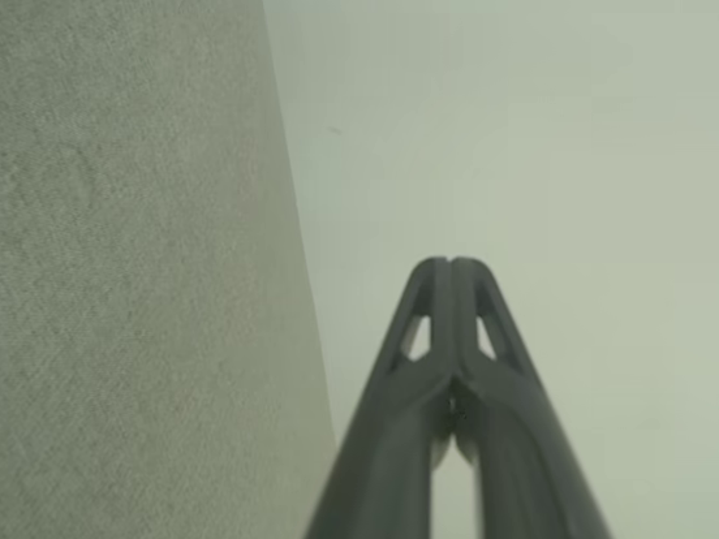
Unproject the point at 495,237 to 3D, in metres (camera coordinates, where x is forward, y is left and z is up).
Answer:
(0.632, -0.139, 0.033)

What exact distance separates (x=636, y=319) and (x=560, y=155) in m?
0.196

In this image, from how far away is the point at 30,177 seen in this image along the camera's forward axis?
0.186 meters

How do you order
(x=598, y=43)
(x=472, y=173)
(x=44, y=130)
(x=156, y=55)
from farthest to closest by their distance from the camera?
(x=472, y=173) → (x=598, y=43) → (x=156, y=55) → (x=44, y=130)

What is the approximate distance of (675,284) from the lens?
60.1 centimetres

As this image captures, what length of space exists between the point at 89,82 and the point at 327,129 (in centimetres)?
42.2

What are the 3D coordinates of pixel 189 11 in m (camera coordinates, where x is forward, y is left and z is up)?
(0.281, 0.073, 0.113)

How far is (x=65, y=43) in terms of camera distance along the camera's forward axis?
197 millimetres

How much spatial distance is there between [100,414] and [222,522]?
14.0 cm

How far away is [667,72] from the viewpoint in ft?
1.673

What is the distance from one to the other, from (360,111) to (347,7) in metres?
0.094

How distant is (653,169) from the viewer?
1.807ft

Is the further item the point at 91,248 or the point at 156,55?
the point at 156,55

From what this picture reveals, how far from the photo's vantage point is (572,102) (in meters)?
0.547

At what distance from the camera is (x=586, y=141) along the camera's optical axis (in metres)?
0.554

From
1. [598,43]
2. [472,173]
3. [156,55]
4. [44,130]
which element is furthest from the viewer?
[472,173]

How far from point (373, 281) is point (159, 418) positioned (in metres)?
0.446

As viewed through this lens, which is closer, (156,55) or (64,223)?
(64,223)

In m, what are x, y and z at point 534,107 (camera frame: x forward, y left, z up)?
(0.560, -0.160, 0.148)

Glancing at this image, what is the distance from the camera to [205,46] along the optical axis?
29.9 cm

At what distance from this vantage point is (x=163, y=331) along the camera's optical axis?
26.5cm

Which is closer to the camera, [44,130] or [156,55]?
[44,130]

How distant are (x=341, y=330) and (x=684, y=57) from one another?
1.484 ft
